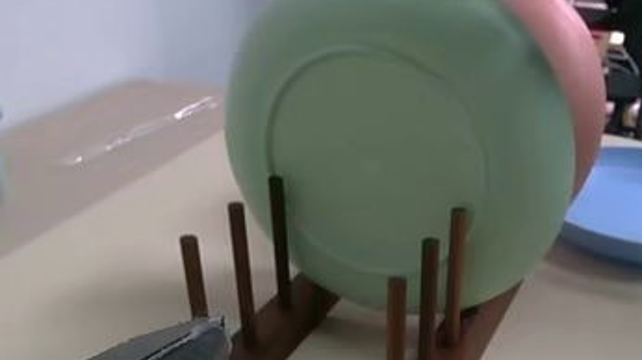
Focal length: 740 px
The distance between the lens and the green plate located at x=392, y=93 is 12.7 inches.
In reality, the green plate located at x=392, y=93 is 6.7 inches wide.
